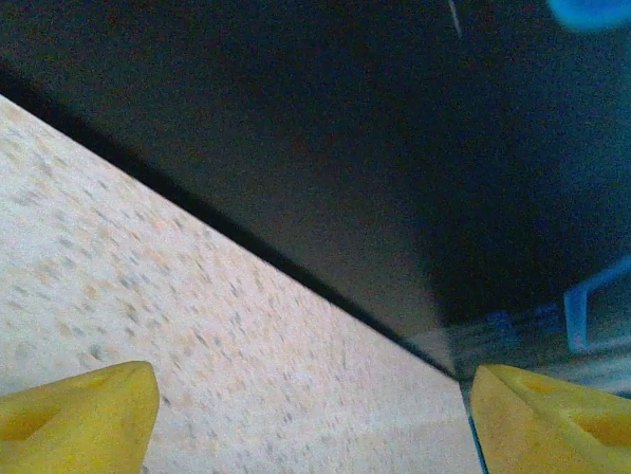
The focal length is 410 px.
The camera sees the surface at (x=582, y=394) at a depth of 74 mm.
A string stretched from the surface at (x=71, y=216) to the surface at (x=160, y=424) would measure 67 mm.
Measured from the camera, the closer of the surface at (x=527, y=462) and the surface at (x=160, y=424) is the surface at (x=527, y=462).
